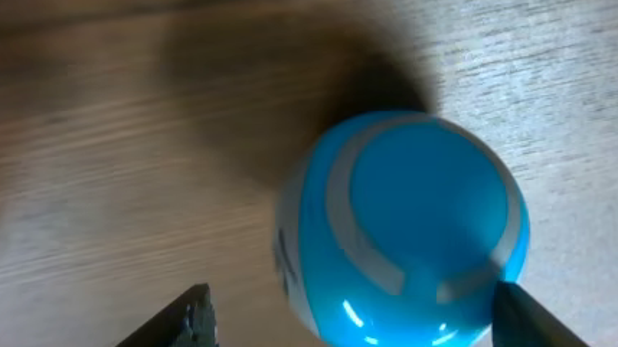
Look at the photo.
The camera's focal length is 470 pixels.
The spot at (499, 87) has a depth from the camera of 125 millimetres.
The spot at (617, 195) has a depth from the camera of 167 millimetres.
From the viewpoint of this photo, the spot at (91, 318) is 175 millimetres away.
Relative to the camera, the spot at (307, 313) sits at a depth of 102 millimetres.
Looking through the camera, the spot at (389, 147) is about 98 millimetres away.
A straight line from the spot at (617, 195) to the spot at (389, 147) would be 120 millimetres long.
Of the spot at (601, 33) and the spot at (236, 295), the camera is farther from the spot at (236, 295).
